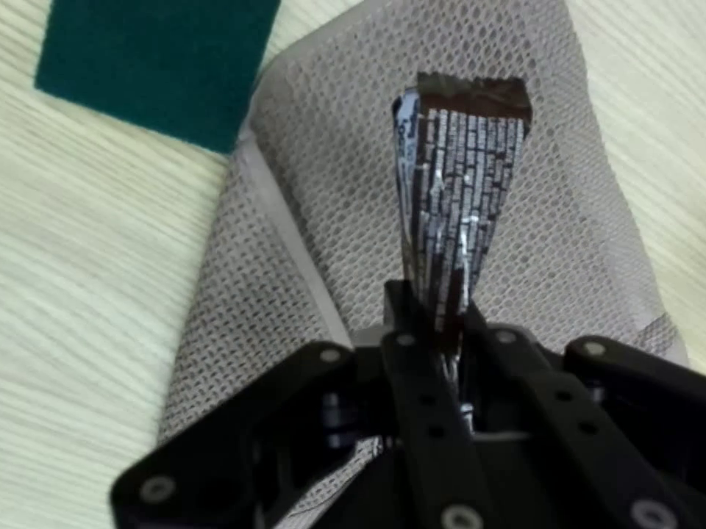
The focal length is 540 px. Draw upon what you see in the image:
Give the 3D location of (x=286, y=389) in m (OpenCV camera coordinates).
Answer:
(-0.014, 0.026, 0.109)

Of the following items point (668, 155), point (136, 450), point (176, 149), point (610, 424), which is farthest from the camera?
point (668, 155)

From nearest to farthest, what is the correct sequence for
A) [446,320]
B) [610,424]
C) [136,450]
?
[610,424] < [446,320] < [136,450]

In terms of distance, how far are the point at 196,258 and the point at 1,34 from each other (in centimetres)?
10.7

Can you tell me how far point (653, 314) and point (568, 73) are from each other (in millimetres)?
142

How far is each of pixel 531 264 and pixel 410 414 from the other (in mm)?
191

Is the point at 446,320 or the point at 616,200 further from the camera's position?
the point at 616,200

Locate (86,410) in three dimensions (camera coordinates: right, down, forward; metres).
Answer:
(-0.120, 0.066, 0.238)

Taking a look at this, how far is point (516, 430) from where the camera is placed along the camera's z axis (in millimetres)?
107

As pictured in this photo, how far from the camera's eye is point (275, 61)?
0.209 meters

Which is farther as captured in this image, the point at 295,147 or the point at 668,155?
the point at 668,155

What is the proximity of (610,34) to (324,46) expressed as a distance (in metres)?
0.129

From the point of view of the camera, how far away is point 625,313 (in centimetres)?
29.2

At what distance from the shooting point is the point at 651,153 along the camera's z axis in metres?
0.268

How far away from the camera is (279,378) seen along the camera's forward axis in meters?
0.112

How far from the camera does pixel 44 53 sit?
0.174 m

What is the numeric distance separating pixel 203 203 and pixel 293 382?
130 mm

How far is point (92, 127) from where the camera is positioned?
20.1 centimetres

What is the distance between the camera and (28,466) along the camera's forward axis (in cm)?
23.9

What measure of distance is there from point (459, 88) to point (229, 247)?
115 millimetres

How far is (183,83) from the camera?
0.188 meters

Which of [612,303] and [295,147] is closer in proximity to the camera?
[295,147]

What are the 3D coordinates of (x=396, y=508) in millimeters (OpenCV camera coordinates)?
(6, 36, 81)
